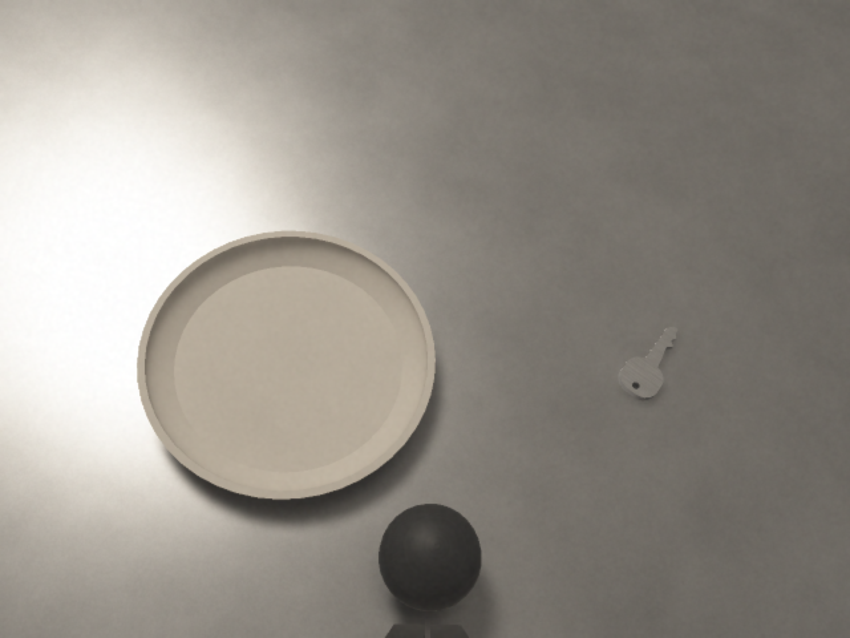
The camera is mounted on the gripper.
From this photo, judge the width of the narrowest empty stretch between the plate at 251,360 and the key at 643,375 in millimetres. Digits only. 96
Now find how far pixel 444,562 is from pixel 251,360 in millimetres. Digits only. 137
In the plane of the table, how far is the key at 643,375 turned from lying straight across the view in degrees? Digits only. 52
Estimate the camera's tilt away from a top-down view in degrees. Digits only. 28
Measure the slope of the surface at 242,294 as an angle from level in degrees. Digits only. 0
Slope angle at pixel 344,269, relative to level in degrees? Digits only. 31
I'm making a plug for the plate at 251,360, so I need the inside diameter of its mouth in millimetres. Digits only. 131
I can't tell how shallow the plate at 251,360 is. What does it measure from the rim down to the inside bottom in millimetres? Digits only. 10
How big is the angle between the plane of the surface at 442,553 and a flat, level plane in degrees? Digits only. 10
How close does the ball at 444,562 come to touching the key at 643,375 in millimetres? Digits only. 114
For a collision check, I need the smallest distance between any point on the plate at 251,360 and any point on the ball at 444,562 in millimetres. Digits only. 24
